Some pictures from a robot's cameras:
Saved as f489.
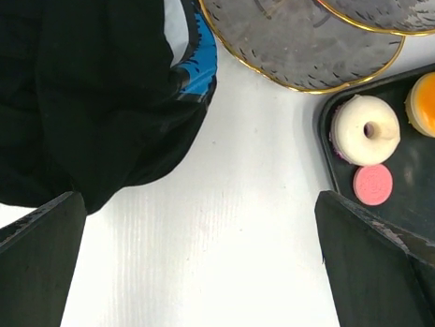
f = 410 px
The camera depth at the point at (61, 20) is 10.8 in.
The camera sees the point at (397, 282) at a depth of 3.5 in.
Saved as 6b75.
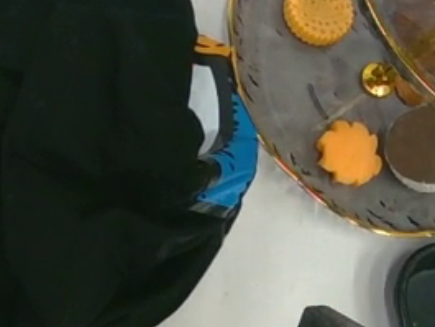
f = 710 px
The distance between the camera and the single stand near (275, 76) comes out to 19.1 in.
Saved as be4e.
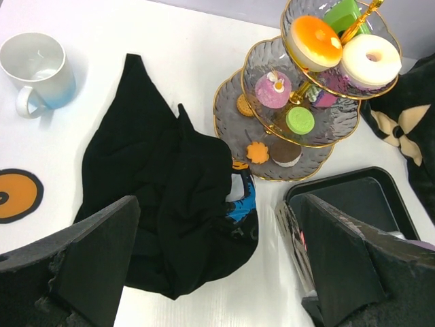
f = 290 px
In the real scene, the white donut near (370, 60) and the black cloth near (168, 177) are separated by 11.8 in, point to point.
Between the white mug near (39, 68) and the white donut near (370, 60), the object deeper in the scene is the white mug.
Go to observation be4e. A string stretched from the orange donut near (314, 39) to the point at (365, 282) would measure 11.8 in.
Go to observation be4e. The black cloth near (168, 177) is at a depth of 16.9 in.
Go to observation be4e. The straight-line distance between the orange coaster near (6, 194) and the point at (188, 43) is 16.4 in.
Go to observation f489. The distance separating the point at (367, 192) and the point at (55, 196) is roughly 11.8 in.
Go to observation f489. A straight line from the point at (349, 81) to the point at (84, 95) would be 9.8 in long.
